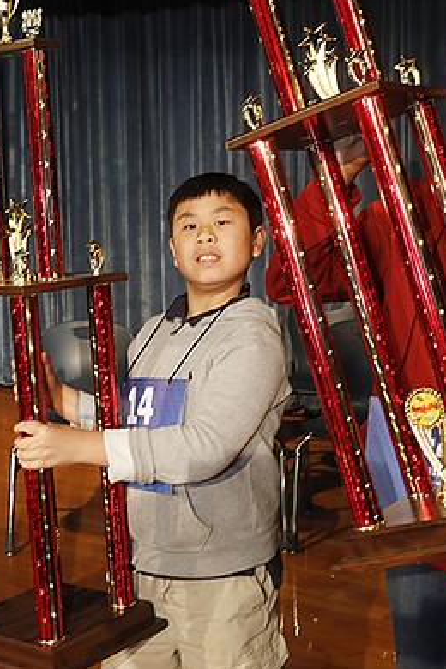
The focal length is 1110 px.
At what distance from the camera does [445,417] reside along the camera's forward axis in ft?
4.64

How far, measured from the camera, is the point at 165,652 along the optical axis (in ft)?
6.23

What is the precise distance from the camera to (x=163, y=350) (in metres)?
1.81

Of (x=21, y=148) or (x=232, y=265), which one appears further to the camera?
(x=21, y=148)

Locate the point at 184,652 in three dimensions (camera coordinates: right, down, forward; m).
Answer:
(-0.06, 0.52, 1.86)

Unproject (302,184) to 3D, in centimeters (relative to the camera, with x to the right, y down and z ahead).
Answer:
(45, -84, 617)

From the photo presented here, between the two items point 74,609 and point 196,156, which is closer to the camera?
point 74,609

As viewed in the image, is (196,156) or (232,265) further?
(196,156)

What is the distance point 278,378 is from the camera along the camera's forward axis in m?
1.74

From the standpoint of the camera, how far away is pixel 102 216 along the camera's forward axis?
23.0 feet

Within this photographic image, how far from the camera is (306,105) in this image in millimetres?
1406

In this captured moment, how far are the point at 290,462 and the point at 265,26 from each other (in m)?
2.79

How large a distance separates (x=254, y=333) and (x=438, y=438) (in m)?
0.39

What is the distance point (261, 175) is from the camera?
144 centimetres

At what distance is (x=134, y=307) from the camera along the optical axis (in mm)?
6953

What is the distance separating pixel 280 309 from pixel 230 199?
3.36m

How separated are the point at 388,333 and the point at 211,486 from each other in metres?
0.44

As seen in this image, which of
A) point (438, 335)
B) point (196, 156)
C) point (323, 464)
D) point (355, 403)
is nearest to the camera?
point (438, 335)

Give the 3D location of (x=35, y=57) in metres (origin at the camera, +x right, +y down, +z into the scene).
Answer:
(-0.29, -0.43, 1.69)

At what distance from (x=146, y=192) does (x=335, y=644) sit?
4192 millimetres

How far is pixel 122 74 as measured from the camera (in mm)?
6803

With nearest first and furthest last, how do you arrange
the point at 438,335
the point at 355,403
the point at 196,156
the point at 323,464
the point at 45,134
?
the point at 438,335 < the point at 45,134 < the point at 355,403 < the point at 323,464 < the point at 196,156

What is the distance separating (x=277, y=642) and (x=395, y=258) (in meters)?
0.70
